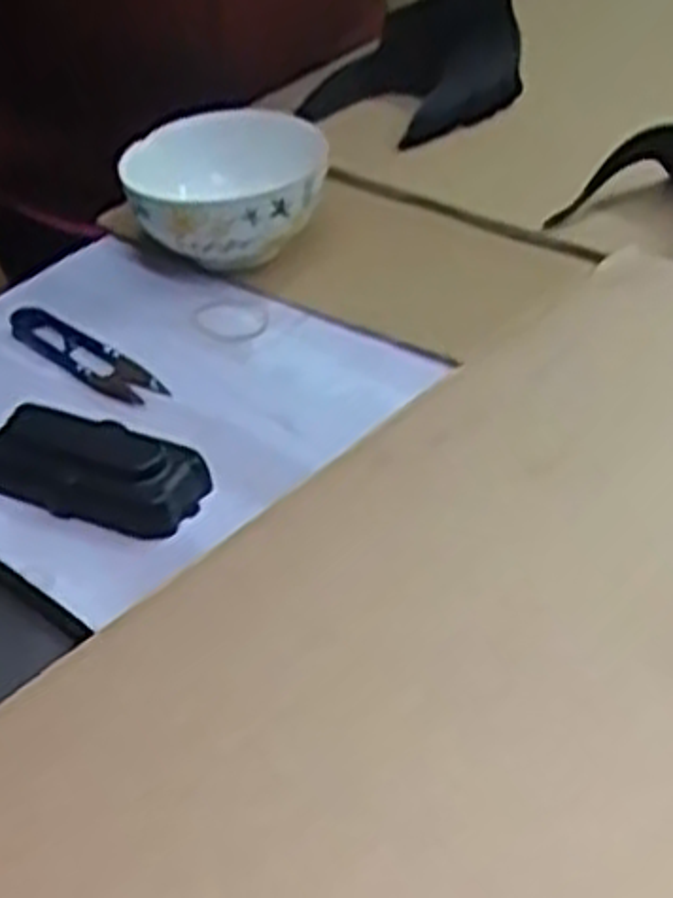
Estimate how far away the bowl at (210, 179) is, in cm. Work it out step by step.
Edges: (117, 167), (328, 167)
True size ≈ 12.2 cm
Size in pixels = 328 − 117 = 211 px
Focal length ≈ 1210 px
Depth = focal length × true size / size in pixels = 1210 × 12.2 / 211 = 70.0 cm
